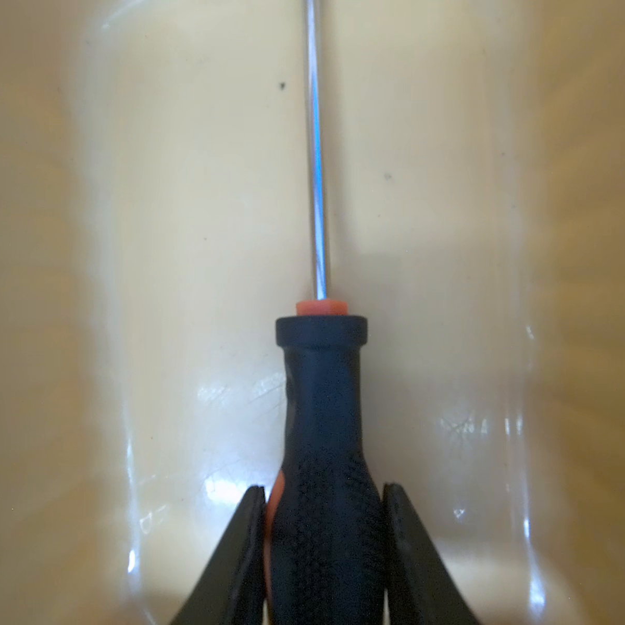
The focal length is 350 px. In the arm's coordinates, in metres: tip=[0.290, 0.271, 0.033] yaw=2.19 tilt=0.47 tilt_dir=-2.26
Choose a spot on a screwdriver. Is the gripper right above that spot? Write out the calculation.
Screwdriver: at (325, 517)
Spot straight below the gripper: (330, 503)
Gap right in the image ≈ 0.000 m
Gap up in the image ≈ 0.005 m, ignoring height (the point only appears below the landing spot because of the viewpoint)
Image right, in the arm's axes = (cos(yaw), sin(yaw)) = (cos(2.19), sin(2.19)) = (-0.580, 0.814)
Image up, in the arm's axes = (-sin(yaw), cos(yaw)) = (-0.814, -0.580)
Move = gap right × image right + gap up × image up = 0.000 × (-0.580, 0.814) + 0.005 × (-0.814, -0.580) = (-0.004, -0.003) m
New position = tip + move = (0.290, 0.271) + (-0.004, -0.003) = (0.286, 0.268) m
Length of the move = √((-0.004)² + (-0.003)²) = 0.005 m
Lined up (within 0.02 m)? 0.005 < 0.02, so yes
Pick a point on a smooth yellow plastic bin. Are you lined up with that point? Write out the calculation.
Smooth yellow plastic bin: at (2, 461)
Spot straight below the gripper: (330, 503)
Gap right in the image ≈ -0.080 m
Gap up in the image ≈ 0.014 m
Image right, in the arm's axes = (cos(yaw), sin(yaw)) = (cos(2.19), sin(2.19)) = (-0.580, 0.814)
Image up, in the arm's axes = (-sin(yaw), cos(yaw)) = (-0.814, -0.580)
Move = gap right × image right + gap up × image up = -0.080 × (-0.580, 0.814) + 0.014 × (-0.814, -0.580) = (0.035, -0.073) m
New position = tip + move = (0.290, 0.271) + (0.035, -0.073) = (0.325, 0.198) m
Length of the move = √(0.035² + (-0.073)²) = 0.081 m
Lined up (within 0.02 m)? 0.081 ≥ 0.02, so no
